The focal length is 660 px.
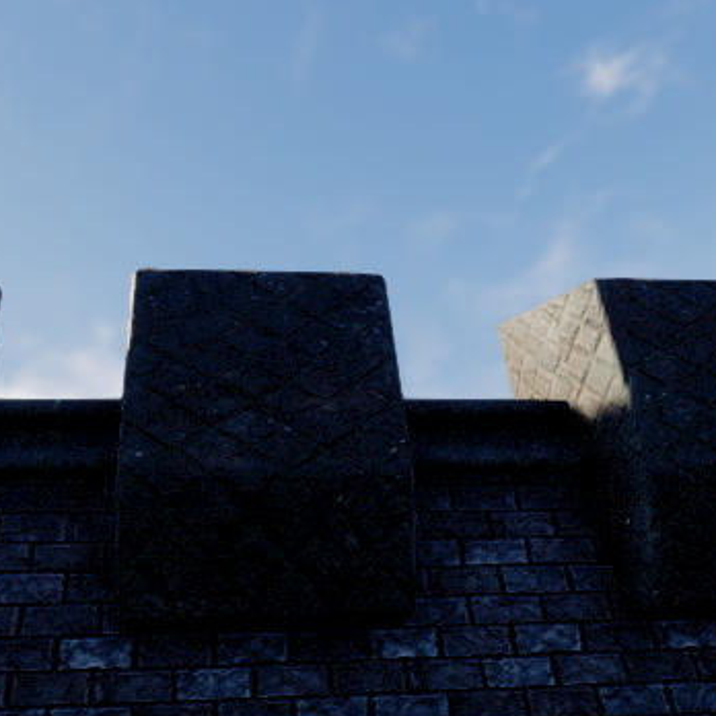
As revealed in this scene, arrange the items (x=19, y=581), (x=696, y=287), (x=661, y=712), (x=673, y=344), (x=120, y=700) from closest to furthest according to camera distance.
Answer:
1. (x=120, y=700)
2. (x=19, y=581)
3. (x=661, y=712)
4. (x=673, y=344)
5. (x=696, y=287)

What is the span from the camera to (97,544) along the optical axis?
10.2ft

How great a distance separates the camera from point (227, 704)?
2855 millimetres

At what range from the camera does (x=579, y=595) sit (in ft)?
11.4

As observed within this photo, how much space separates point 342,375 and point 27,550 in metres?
1.80

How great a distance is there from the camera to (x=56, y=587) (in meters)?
2.97

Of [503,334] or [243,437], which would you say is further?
[503,334]

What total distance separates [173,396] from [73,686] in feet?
4.66

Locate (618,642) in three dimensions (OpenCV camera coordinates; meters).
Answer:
(1.31, 1.46, 3.38)

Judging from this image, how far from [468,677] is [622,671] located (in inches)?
31.3

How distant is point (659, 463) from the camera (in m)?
3.37

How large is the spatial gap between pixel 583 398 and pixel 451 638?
1610 mm

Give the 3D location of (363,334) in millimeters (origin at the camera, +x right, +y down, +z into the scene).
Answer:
(13, -108, 3464)

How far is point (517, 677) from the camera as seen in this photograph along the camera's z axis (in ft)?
10.5

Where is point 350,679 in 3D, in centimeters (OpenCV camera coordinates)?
(-4, 155, 302)

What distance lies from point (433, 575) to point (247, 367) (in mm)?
1436

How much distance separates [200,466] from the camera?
9.55ft

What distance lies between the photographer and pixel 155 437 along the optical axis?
2939 mm

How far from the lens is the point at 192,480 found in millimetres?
2887

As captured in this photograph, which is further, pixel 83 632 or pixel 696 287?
pixel 696 287

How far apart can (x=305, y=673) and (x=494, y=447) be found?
163cm

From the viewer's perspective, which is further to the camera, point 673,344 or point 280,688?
point 673,344

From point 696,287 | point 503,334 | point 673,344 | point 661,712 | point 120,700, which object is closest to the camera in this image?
point 120,700
